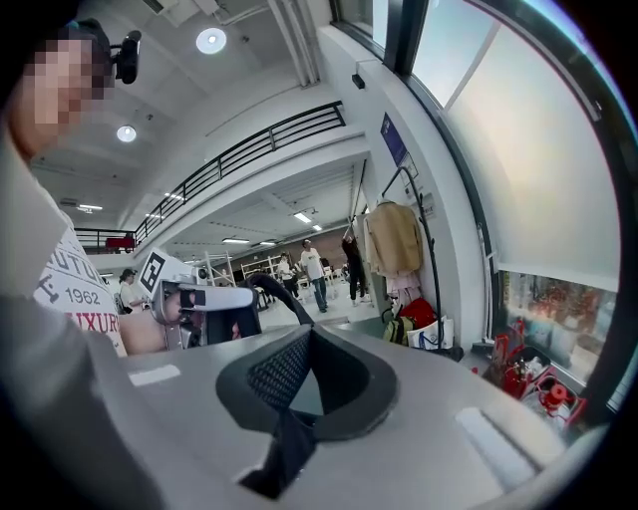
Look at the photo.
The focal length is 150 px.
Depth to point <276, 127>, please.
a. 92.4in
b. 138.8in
a
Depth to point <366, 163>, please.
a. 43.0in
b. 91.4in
b
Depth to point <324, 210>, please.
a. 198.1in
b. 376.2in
a
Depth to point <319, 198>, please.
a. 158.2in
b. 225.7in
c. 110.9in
a
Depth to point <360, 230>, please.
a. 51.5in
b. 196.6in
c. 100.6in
c
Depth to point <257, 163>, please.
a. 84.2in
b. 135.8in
a
